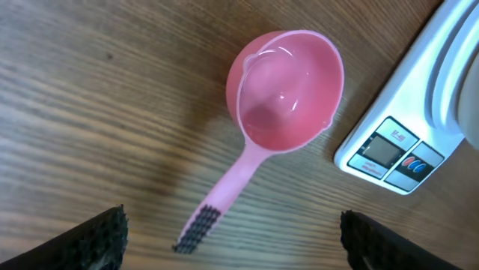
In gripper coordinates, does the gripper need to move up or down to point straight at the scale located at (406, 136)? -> down
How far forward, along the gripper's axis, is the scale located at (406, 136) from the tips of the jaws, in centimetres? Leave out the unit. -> 13
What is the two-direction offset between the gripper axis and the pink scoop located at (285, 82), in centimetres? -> right: 3, up: 3
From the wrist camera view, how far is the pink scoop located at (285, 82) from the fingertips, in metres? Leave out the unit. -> 0.11
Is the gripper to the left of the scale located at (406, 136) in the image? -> Yes
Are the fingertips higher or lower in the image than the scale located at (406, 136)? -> Lower
